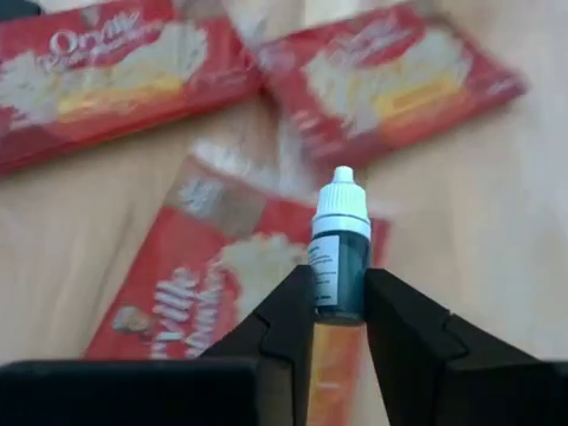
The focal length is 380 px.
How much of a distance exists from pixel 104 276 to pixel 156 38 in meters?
0.132

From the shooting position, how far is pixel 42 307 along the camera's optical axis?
0.532 feet

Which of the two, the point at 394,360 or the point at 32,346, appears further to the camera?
the point at 32,346

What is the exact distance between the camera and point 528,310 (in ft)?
0.578

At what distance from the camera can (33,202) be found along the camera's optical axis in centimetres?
18.3

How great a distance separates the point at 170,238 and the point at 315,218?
0.271 feet

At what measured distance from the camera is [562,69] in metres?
0.256

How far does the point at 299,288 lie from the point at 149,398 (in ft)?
0.177

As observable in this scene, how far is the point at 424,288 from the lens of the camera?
0.178m

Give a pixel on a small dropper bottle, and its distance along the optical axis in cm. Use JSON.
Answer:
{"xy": [339, 247], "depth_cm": 10.2}

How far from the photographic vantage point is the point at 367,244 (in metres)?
0.107

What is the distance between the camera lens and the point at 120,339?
149 millimetres

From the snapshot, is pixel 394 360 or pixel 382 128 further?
pixel 382 128

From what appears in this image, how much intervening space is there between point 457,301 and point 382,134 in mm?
91

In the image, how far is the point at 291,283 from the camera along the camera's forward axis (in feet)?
0.302

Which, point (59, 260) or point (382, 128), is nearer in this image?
point (59, 260)

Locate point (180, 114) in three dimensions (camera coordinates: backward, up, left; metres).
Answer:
(-0.199, 0.051, 0.053)

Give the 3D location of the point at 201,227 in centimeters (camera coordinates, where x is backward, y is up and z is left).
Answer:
(-17.2, -0.7, 3.6)
